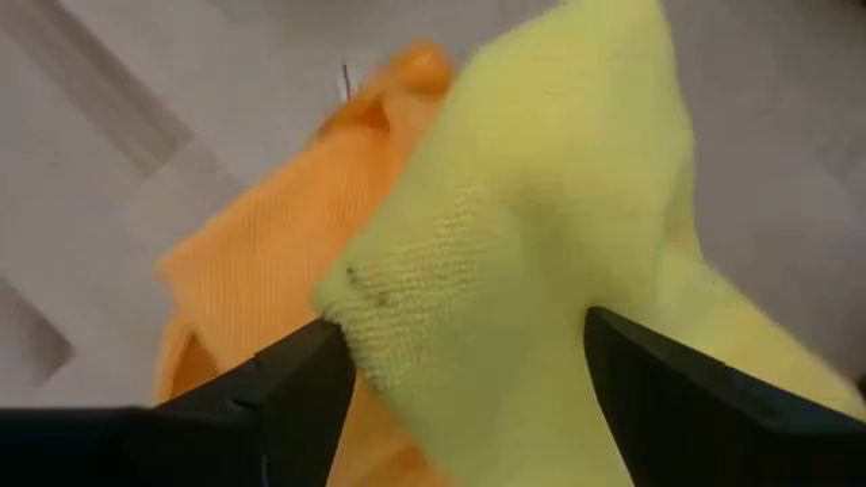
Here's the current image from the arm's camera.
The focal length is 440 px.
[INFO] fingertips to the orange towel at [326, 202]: 7.3 centimeters
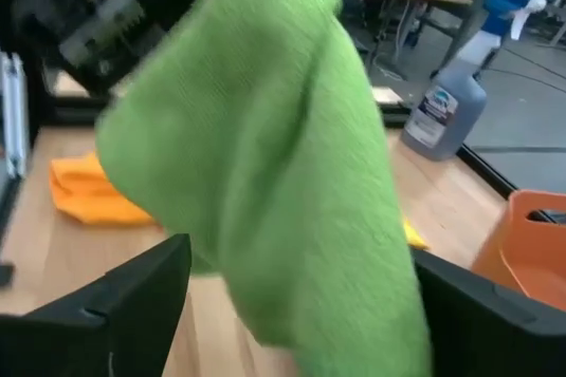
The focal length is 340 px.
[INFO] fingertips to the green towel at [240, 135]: 3.8 centimeters
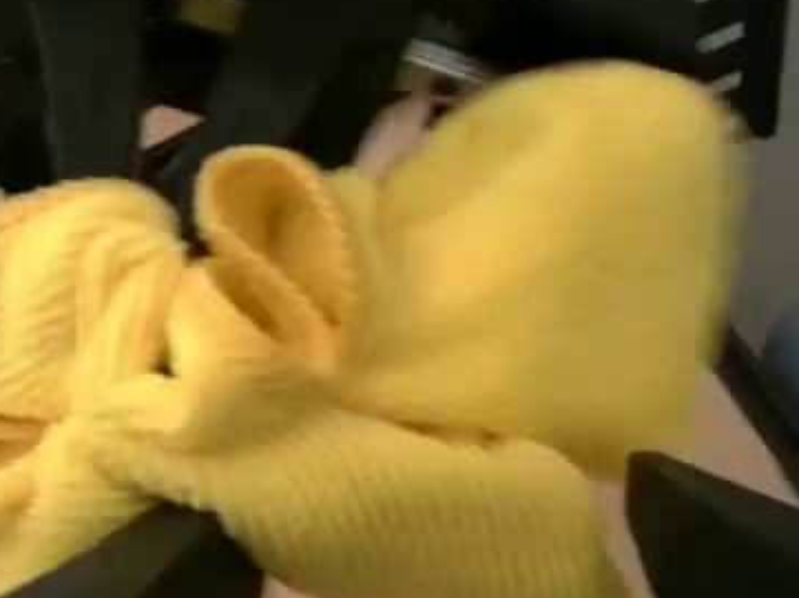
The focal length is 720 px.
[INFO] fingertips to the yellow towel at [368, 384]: 2.3 centimeters
